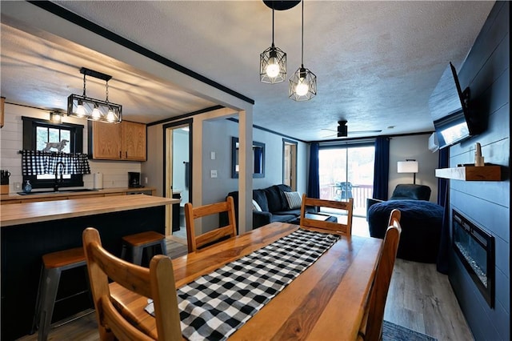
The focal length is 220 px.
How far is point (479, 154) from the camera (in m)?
1.407
